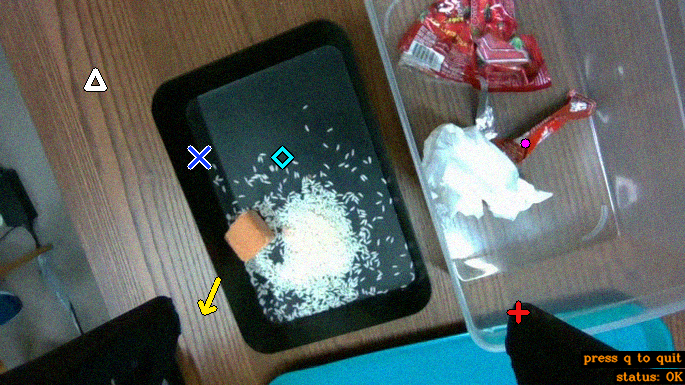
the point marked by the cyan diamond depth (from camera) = 34 cm.
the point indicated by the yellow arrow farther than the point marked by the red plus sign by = 28 cm.
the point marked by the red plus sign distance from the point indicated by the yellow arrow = 36 cm.
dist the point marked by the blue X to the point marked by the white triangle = 13 cm.
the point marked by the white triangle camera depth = 35 cm.
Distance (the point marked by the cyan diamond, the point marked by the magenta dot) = 22 cm.
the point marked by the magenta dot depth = 30 cm.
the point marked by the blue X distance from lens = 35 cm.
